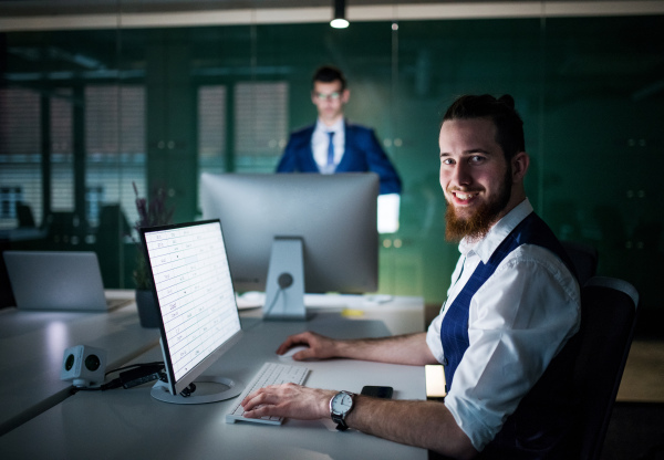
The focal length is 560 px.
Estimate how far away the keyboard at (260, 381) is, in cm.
141.1
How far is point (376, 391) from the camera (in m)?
1.321
